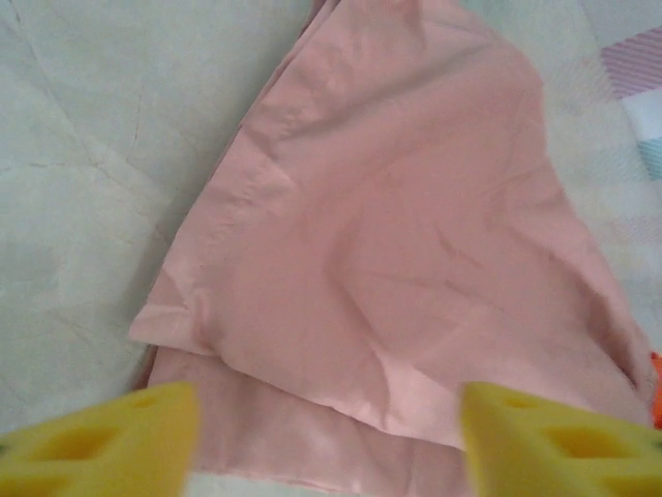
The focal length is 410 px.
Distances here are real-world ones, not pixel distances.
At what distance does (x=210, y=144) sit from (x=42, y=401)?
0.450 feet

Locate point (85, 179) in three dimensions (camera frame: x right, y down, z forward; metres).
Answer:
(-0.105, -0.031, 0.176)

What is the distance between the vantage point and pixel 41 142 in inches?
6.56

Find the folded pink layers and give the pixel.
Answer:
(393, 260)

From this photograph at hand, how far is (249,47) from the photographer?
0.23 metres

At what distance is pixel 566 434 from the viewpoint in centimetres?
7.1

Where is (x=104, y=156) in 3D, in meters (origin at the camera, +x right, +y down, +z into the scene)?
(-0.099, -0.042, 0.181)

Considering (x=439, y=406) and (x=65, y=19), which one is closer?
(x=65, y=19)

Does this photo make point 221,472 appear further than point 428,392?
No

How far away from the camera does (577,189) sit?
0.49 metres

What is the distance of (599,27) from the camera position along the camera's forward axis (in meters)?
0.53

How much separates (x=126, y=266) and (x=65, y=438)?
126 millimetres

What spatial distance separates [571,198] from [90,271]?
0.50 meters

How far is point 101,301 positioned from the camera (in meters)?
0.18

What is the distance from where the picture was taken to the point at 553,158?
1.475ft

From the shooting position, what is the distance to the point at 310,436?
0.24 m

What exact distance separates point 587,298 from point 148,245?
39.4 cm

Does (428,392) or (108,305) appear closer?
(108,305)
